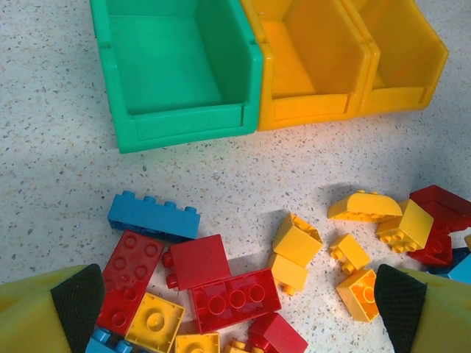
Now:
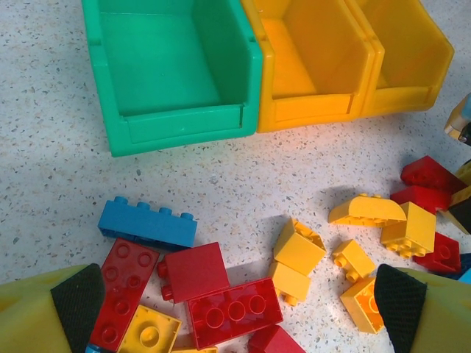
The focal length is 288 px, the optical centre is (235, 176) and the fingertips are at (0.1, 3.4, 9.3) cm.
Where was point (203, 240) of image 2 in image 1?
[205, 233]
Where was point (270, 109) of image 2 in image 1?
[270, 109]
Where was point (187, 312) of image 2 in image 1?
[190, 299]
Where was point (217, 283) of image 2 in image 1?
[219, 273]
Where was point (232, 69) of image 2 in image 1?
[233, 70]
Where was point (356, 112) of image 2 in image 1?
[353, 111]
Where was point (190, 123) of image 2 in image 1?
[193, 121]
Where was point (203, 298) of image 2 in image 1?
[205, 286]
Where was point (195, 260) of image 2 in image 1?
[198, 251]
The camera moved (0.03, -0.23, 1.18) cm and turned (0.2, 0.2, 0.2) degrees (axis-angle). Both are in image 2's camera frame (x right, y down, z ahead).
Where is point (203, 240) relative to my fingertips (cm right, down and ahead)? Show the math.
Same point in image 1: (205, 233)
Lens distortion: small
With the camera's turn undone = (205, 233) rotated by (-0.2, -0.2, -0.2) degrees = (204, 234)
Shift in y = 234 - 240 = -6 px, too small to triangulate
Depth by eye ~ 23.2 cm
Right of the camera = (x - centre x) * depth / focal length = (203 - 235) * 23.2 / 288 = -2.6 cm
Down from the camera = (y - centre y) * depth / focal length = (240 - 176) * 23.2 / 288 = 5.2 cm
From the fingertips = (right, down, depth) - fingertips = (-2.6, 5.2, 23.2) - (0.1, 3.4, 9.3) = (-2.7, 1.8, 13.9) cm
Is that point where the fingertips would close? no
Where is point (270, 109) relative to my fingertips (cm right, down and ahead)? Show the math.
Same point in image 1: (270, 109)
Lens distortion: small
With the camera's turn undone = (270, 109) rotated by (-0.2, -0.2, -0.2) degrees = (269, 110)
Shift in x = 269 - 270 = -1 px, too small to triangulate
Depth by eye ~ 24.5 cm
Right of the camera = (x - centre x) * depth / focal length = (270 - 235) * 24.5 / 288 = 3.0 cm
Down from the camera = (y - centre y) * depth / focal length = (109 - 176) * 24.5 / 288 = -5.7 cm
From the fingertips = (right, down, depth) - fingertips = (3.0, -5.7, 24.5) - (0.1, 3.4, 9.3) = (2.9, -9.1, 15.2) cm
Is that point where the fingertips would close? no
